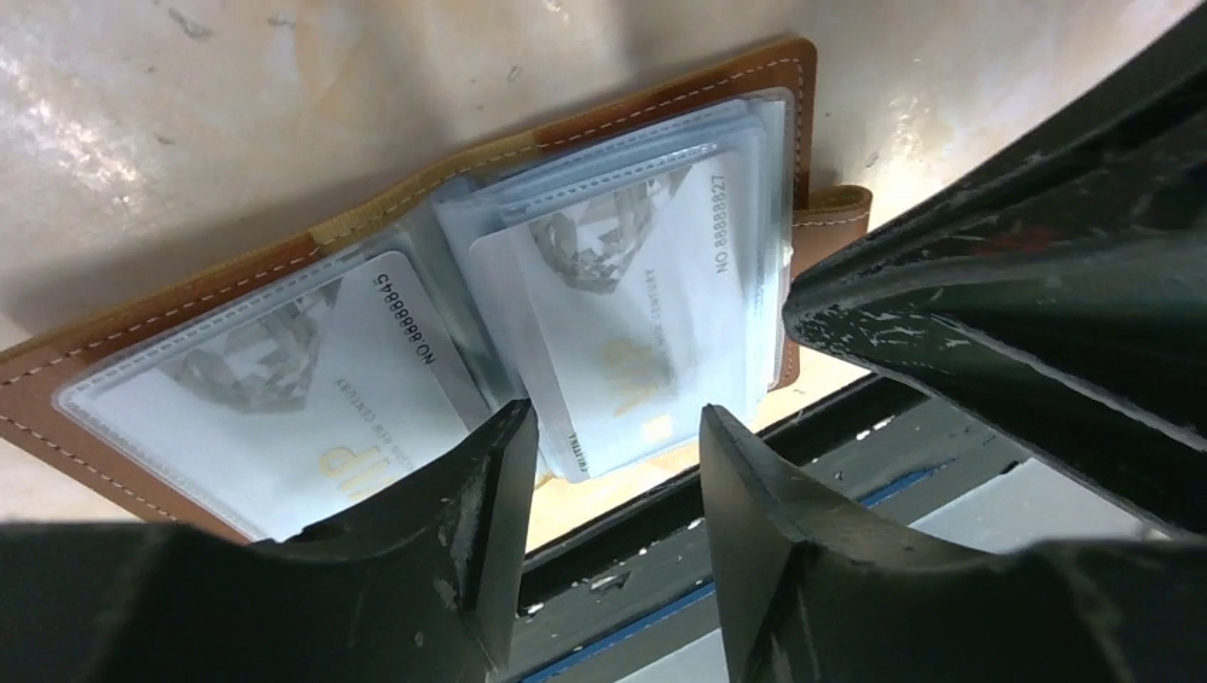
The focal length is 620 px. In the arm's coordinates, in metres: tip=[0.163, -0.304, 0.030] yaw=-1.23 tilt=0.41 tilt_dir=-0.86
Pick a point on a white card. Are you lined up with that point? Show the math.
White card: at (282, 413)
Going straight down, the gripper lands at: (608, 412)
Error right in the picture ≈ -0.067 m
Error up in the picture ≈ 0.025 m
Picture right, in the arm's axes = (cos(yaw), sin(yaw)) = (cos(-1.23), sin(-1.23)) = (0.334, -0.942)
Picture up, in the arm's axes = (-sin(yaw), cos(yaw)) = (0.942, 0.334)
Move = error right · picture right + error up · picture up = -0.067 · (0.334, -0.942) + 0.025 · (0.942, 0.334) = (0.001, 0.071) m
Target = tip + move = (0.163, -0.304) + (0.001, 0.071) = (0.164, -0.233) m
Distance to move = √(0.001² + 0.071²) = 0.071 m
Lined up (within 0.02 m)? 0.071 ≥ 0.02, so no
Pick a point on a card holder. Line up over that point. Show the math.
Card holder: at (56, 356)
Going straight down, the gripper lands at: (608, 412)
Error right in the picture ≈ -0.093 m
Error up in the picture ≈ 0.047 m
Picture right, in the arm's axes = (cos(yaw), sin(yaw)) = (cos(-1.23), sin(-1.23)) = (0.334, -0.942)
Picture up, in the arm's axes = (-sin(yaw), cos(yaw)) = (0.942, 0.334)
Move = error right · picture right + error up · picture up = -0.093 · (0.334, -0.942) + 0.047 · (0.942, 0.334) = (0.013, 0.103) m
Target = tip + move = (0.163, -0.304) + (0.013, 0.103) = (0.176, -0.201) m
Distance to move = √(0.013² + 0.103²) = 0.104 m
Already lined up (within 0.02 m)? 0.104 ≥ 0.02, so no
